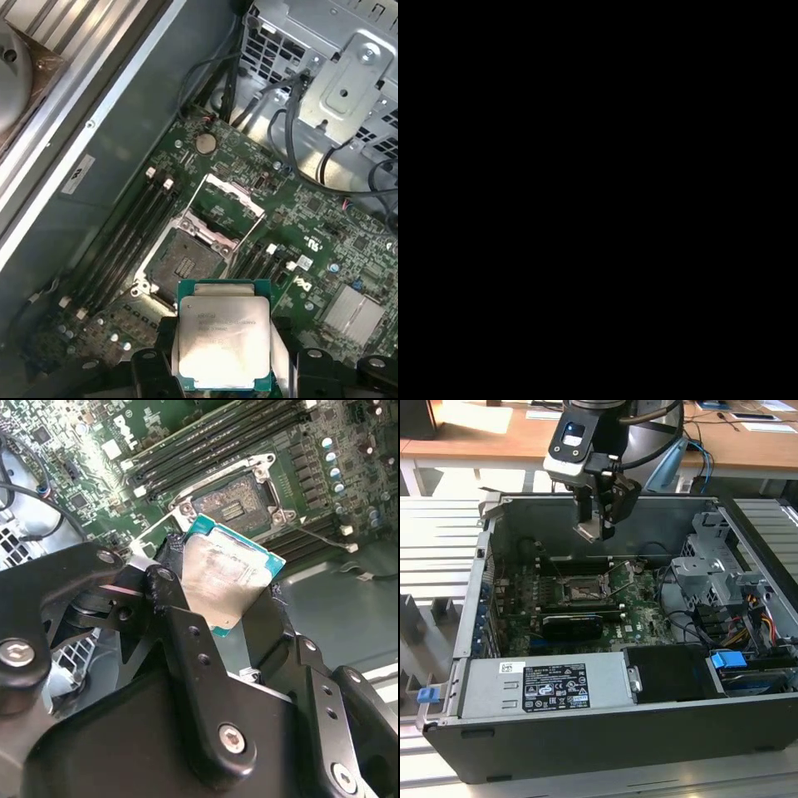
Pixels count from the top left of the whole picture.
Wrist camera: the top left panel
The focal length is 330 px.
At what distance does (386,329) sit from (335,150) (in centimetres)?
18.2

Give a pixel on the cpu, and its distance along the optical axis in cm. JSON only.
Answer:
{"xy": [223, 344], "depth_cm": 15.3}

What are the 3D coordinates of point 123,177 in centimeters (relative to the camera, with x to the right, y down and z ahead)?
(-7.0, -2.0, 30.8)

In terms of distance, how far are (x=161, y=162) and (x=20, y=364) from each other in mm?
217

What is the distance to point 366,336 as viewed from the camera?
0.987ft

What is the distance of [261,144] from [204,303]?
22.4 cm

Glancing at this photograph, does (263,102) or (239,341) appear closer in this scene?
(239,341)

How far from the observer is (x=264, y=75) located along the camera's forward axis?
0.34m

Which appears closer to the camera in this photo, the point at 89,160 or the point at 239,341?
the point at 239,341

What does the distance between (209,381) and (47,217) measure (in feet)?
0.47

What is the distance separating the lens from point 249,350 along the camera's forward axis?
0.501 feet

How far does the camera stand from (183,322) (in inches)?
6.11

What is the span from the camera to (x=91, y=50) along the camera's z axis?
0.37 metres

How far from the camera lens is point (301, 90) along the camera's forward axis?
265 millimetres

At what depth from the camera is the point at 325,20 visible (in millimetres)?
253

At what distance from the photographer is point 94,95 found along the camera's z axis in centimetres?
18.5

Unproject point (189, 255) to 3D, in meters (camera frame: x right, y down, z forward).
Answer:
(-0.009, 0.054, 0.320)

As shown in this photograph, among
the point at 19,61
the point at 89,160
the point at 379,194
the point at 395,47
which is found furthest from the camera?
the point at 19,61
